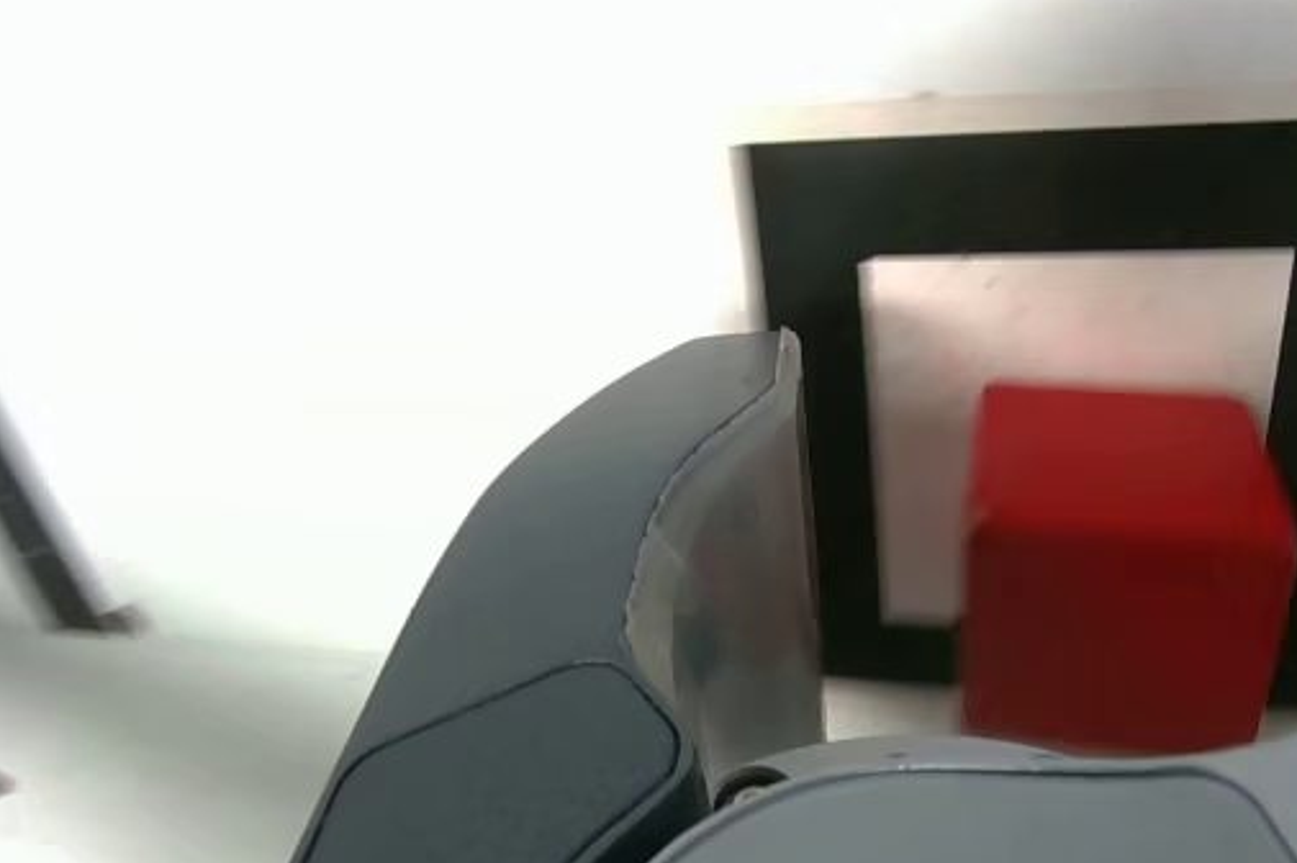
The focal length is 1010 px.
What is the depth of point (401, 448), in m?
0.193
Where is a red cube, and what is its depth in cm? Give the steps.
Position in the image: (1131, 517)
Endpoints: (967, 563), (1293, 581)
Size in the image = √((1293 - 967)² + (581 - 563)²) = 326 px
Real size ≈ 4.0 cm
Depth = focal length × real size / size in the image = 1010 × 4.0 / 326 = 12.4 cm
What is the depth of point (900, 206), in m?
0.149
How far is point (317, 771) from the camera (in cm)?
25.2
